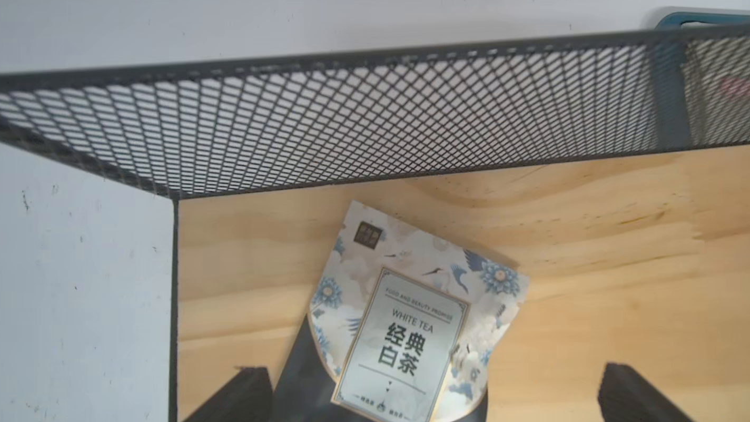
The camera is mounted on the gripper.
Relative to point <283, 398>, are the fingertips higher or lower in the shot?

Higher.

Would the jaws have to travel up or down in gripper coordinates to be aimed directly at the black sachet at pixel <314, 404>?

Down.

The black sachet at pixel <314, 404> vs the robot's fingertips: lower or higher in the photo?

Lower.

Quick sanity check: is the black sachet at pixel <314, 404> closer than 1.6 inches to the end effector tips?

Nope.

